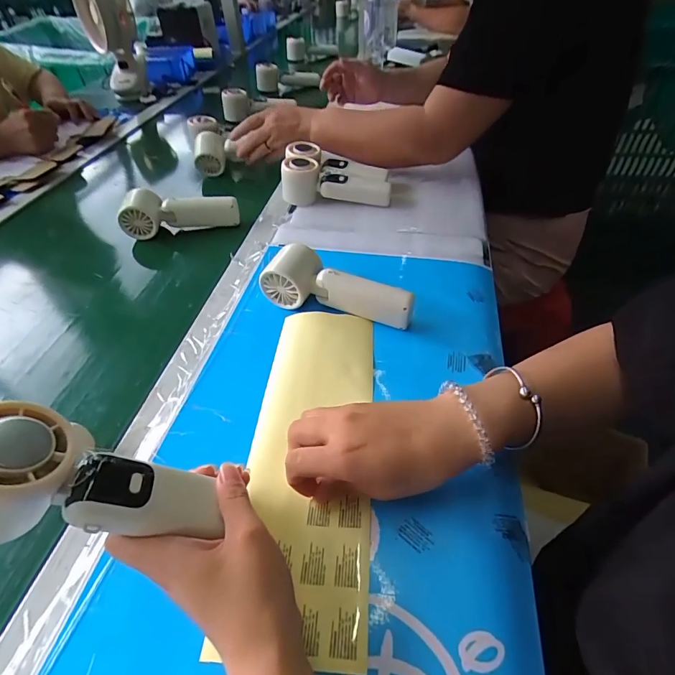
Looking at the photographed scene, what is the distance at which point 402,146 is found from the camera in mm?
680

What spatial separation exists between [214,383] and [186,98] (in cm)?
111.0

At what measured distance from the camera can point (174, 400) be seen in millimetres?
387

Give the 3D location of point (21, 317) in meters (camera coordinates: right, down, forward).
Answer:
(-0.380, -0.025, 0.492)

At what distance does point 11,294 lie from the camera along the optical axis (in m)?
0.518

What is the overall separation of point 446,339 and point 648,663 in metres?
0.275

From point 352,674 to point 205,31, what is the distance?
1.586m

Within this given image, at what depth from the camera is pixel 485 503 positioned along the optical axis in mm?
303

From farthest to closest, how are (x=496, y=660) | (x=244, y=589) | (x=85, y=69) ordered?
(x=85, y=69)
(x=496, y=660)
(x=244, y=589)

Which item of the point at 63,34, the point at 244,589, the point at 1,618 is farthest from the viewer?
the point at 63,34

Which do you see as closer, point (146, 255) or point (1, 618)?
point (1, 618)

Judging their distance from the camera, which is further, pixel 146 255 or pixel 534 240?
pixel 534 240

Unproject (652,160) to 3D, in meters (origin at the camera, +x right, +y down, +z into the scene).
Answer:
(0.911, -0.512, 1.183)

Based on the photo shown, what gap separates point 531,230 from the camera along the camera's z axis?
0.762 m

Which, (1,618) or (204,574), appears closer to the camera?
(204,574)

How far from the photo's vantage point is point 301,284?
1.449 ft

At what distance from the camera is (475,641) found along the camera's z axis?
9.66 inches

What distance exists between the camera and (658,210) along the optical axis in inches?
49.79

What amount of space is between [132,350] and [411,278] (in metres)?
0.335

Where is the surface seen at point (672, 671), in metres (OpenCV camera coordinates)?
(0.161, 0.160, 0.196)

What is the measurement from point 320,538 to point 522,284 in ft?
2.273

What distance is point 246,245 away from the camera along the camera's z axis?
0.569m
